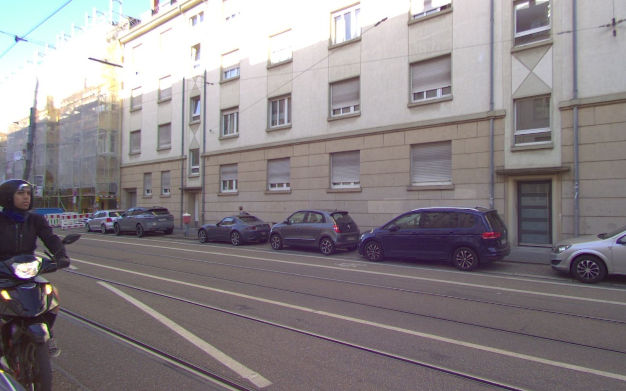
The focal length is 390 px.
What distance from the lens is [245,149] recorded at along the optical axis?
71.8ft

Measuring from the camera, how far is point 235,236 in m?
16.6

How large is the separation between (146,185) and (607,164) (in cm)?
2769

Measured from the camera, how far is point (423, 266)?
36.3ft

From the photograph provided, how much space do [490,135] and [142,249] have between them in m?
13.2

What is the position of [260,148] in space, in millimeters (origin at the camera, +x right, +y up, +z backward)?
(-2793, 2443, -21110)

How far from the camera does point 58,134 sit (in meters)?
41.1

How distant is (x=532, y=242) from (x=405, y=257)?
16.9 feet

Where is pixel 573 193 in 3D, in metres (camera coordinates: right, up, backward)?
(8.09, 0.06, -11.93)

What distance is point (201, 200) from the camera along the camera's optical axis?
2468 cm

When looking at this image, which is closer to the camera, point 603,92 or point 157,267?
point 157,267

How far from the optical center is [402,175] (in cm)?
1570

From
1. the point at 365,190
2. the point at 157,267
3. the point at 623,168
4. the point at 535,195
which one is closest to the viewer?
the point at 157,267

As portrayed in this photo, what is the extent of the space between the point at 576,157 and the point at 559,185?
0.96 metres

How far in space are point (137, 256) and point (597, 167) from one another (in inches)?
567

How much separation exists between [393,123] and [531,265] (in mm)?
7667

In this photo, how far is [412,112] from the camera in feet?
51.0

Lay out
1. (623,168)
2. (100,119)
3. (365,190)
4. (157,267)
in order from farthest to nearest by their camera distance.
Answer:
(100,119) > (365,190) > (623,168) > (157,267)

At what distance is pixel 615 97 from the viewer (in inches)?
442

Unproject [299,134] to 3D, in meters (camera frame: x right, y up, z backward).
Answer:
(-0.65, 2.90, -19.47)

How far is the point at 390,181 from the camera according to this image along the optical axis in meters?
16.1

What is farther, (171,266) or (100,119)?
(100,119)
